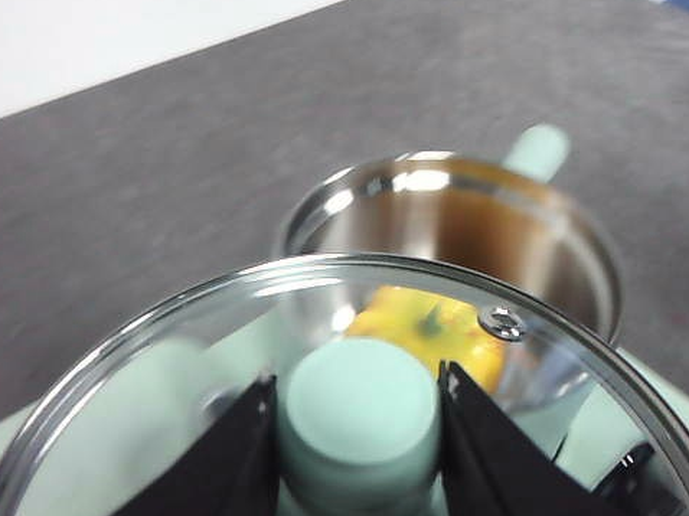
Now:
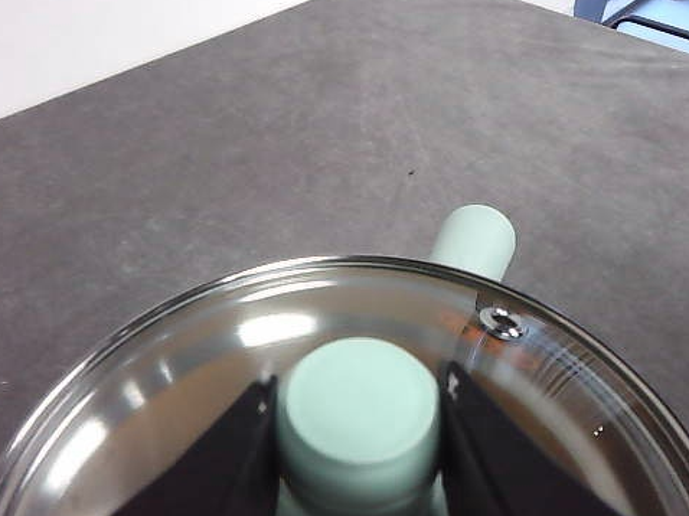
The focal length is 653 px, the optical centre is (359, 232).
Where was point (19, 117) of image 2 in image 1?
[199, 54]
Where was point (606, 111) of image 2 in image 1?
[666, 82]
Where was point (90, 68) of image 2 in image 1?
[250, 19]
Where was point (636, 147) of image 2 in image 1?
[686, 113]
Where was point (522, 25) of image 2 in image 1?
[606, 4]
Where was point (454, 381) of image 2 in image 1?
on the gripper
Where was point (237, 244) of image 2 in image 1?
[361, 157]
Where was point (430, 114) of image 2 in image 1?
[516, 74]
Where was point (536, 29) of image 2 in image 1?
[618, 9]
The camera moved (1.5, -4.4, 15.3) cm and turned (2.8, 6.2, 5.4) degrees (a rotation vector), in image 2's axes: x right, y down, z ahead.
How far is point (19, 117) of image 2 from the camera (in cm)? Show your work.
Match in image 1: (199, 54)
Lens distortion: small
Corrected for the turn = (199, 54) rotated by (-2.8, -6.2, -5.4) degrees = (109, 102)
Parallax in x = 109 - 19 = 90 px
Pixels from centre = 109 - 359 = -250 px
Depth = (focal length × move right - pixels from centre × move ahead) / parallax = (653 × 1.5 - (-250) × 15.3) / 90 = (979.5 - (-3825)) / 90 = 4804.5 / 90 = 53.4 cm
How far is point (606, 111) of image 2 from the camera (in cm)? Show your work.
Match in image 1: (666, 82)
Lens distortion: small
Corrected for the turn = (666, 82) rotated by (-2.8, -6.2, -5.4) degrees = (568, 97)
Parallax in x = 568 - 606 = -38 px
Pixels from centre = 568 - 359 = 209 px
Depth = (focal length × move right - pixels from centre × move ahead) / parallax = (653 × 1.5 - 209 × 15.3) / (-38) = (979.5 - 3197.7) / (-38) = -2218.2 / (-38) = 58.4 cm
